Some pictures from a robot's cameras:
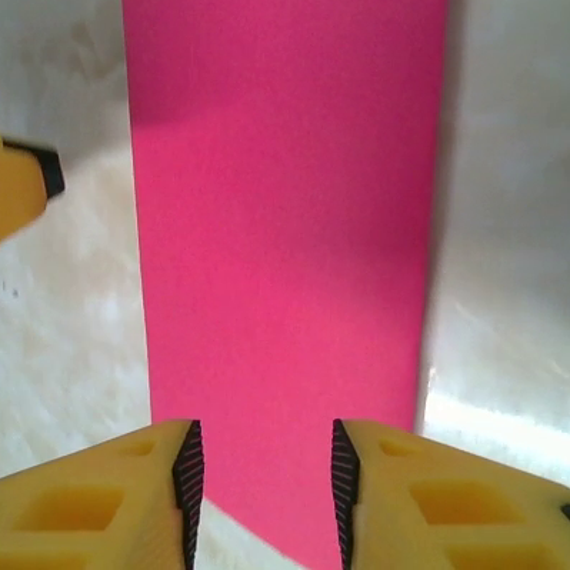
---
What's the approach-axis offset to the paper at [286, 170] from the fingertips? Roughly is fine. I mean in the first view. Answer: 7 cm.
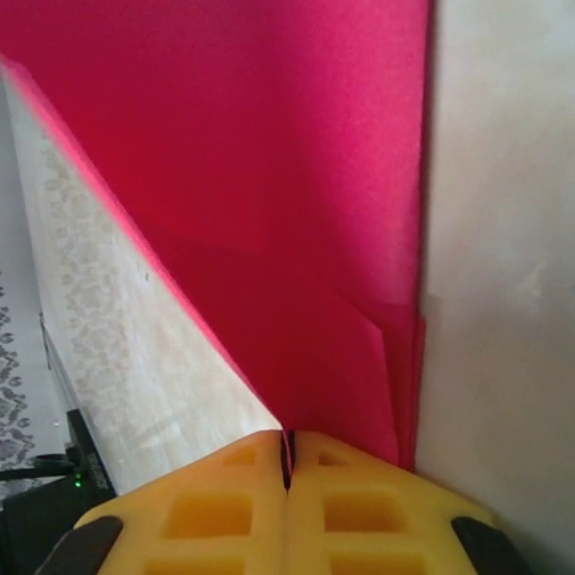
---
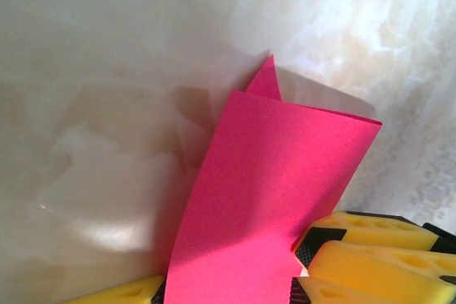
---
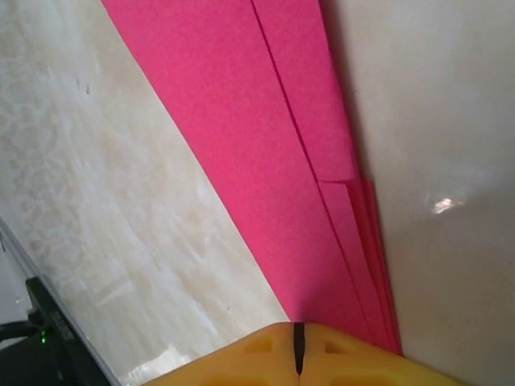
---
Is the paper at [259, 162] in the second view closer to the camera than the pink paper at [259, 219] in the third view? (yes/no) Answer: Yes.
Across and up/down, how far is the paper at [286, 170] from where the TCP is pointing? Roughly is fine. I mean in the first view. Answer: 1 cm right; 2 cm up.
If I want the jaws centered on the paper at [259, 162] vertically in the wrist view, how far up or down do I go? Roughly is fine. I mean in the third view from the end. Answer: 5 cm up.
